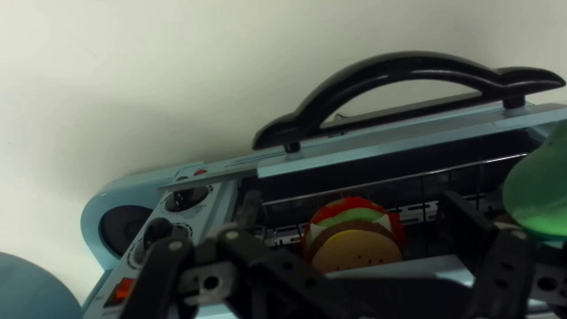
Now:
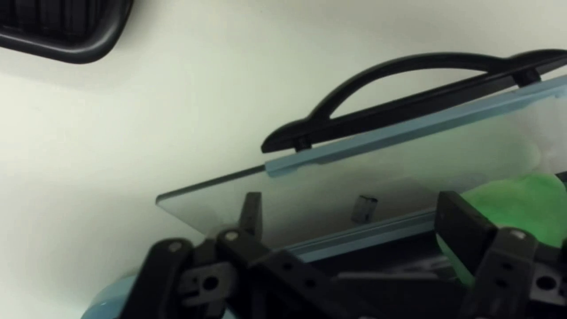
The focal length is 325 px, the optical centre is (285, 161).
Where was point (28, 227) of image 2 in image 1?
[38, 125]
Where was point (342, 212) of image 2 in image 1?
hidden
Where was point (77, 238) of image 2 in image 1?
[82, 138]
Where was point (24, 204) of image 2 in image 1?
[35, 103]
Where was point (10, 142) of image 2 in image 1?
[21, 41]
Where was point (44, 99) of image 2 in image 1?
out of view
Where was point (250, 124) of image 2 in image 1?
[240, 37]
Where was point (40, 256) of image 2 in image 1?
[49, 153]
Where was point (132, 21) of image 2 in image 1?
out of view
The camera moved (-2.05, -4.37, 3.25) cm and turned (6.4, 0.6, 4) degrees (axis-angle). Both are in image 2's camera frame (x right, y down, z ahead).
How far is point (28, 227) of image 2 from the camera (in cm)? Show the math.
In image 1: (38, 125)
Lens distortion: small
With the camera's turn undone = (38, 125) rotated by (-6.4, -0.6, -4) degrees = (33, 179)
Parallax in y = 179 − 227 = -48 px
Pixels from centre = 179 − 161 = 18 px
Depth = (focal length × move down − pixels from centre × move ahead) / parallax = (325 × (-4.37) − 18 × 3.25) / (-48) = (-1420.25 − 58.5) / (-48) = -1478.75 / (-48) = 30.8 cm
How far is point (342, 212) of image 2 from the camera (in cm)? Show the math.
In image 1: hidden, so can't triangulate
Depth ≈ 29.4 cm
